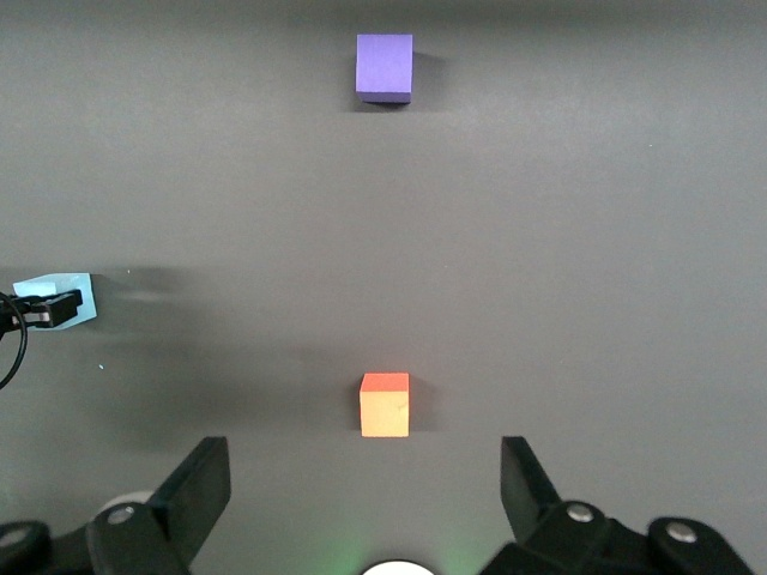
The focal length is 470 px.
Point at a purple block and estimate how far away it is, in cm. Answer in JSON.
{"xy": [385, 54], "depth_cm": 51.2}
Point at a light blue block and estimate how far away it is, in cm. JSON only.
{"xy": [52, 284], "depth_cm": 58.1}
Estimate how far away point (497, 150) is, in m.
0.576
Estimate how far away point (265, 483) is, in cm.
68.4
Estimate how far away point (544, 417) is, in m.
0.640
